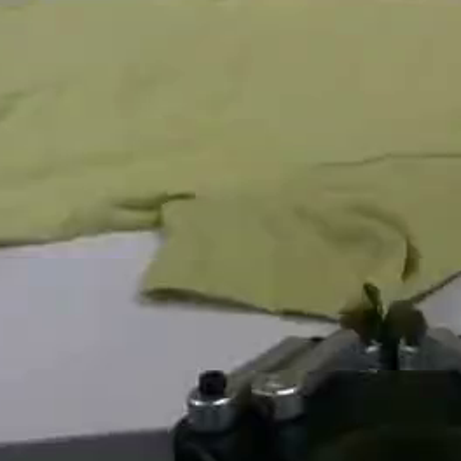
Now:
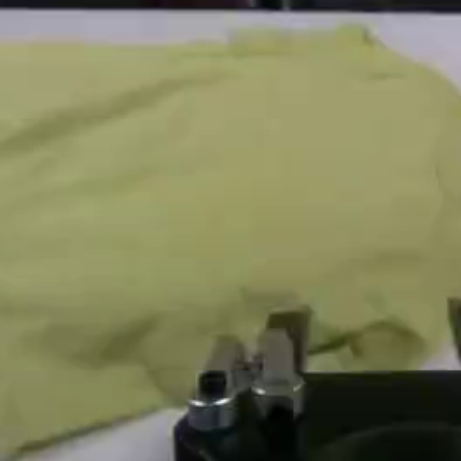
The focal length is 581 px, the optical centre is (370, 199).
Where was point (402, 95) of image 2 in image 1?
[417, 36]
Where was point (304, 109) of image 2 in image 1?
[318, 57]
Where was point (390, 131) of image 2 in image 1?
[408, 72]
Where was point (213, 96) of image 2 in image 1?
[225, 53]
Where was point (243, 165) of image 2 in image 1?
[262, 115]
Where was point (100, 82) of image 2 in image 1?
[109, 49]
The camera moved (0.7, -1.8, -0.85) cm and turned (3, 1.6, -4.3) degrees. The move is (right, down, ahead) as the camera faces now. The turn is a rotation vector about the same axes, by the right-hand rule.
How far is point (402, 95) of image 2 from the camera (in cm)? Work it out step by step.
Same point in image 1: (417, 36)
Lens distortion: small
Without the rotation = (417, 36) rotated by (-3, -1.6, 4.3) degrees = (411, 72)
Parallax in y = 72 - 95 = -23 px
Pixels from centre = 72 - 199 = -127 px
Depth = (focal length * move down - pixels from centre * move ahead) / parallax = (581 * (-1.8) - (-127) * (-0.85)) / (-23) = (-1045.8 - 107.95) / (-23) = -1153.75 / (-23) = 50.2 cm
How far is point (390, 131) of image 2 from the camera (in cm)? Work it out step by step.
Same point in image 1: (408, 72)
Lens distortion: small
Without the rotation = (408, 72) rotated by (-3, -1.6, 4.3) degrees = (400, 106)
Parallax in y = 106 - 131 = -25 px
Pixels from centre = 106 - 199 = -93 px
Depth = (focal length * move down - pixels from centre * move ahead) / parallax = (581 * (-1.8) - (-93) * (-0.85)) / (-25) = (-1045.8 - 79.05) / (-25) = -1124.85 / (-25) = 45.0 cm
